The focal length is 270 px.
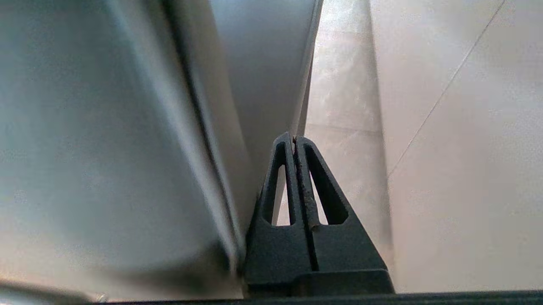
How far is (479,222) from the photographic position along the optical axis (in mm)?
347

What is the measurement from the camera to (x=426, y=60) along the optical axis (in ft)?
2.012

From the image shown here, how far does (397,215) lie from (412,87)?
31.7cm

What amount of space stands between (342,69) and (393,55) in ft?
0.771

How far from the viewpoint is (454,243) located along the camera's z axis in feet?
1.292

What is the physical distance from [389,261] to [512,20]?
0.530 m

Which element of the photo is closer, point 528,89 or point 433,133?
point 528,89

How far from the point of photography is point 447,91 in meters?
0.490

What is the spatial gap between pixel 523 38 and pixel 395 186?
1.435 ft

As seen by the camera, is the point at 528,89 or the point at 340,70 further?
the point at 340,70

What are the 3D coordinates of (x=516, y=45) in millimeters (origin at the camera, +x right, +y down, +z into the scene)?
(298, -133, 330)

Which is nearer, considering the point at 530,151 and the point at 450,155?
the point at 530,151

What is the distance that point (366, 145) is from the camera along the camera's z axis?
883 millimetres

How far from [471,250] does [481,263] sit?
24mm

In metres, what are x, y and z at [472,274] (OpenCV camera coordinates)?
(0.253, 0.153, 0.343)

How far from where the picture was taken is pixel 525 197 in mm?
283

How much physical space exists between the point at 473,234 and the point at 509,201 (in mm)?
73

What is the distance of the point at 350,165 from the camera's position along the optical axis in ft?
2.761

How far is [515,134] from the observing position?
310 mm

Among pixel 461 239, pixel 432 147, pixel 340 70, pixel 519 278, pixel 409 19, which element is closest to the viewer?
pixel 519 278

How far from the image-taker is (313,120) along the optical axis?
3.104 feet

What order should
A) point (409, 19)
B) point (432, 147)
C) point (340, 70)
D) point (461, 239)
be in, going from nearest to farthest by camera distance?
point (461, 239) < point (432, 147) < point (409, 19) < point (340, 70)

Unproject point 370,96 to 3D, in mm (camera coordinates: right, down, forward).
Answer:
(359, -215, 1012)
